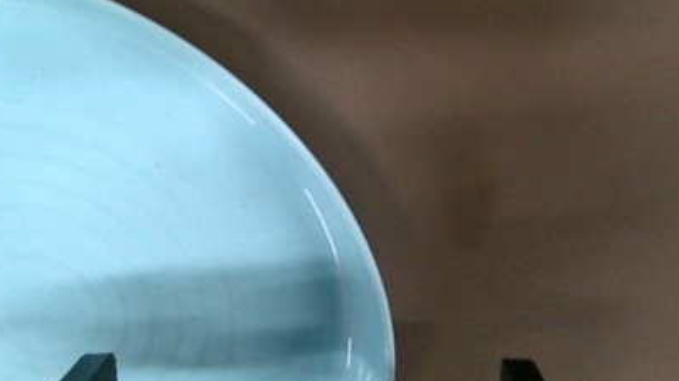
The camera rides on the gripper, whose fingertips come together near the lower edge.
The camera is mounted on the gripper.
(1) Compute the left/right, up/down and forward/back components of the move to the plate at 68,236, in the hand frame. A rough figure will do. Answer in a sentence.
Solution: It needs 0.06 m to the left, 0.04 m up and 0.00 m back.
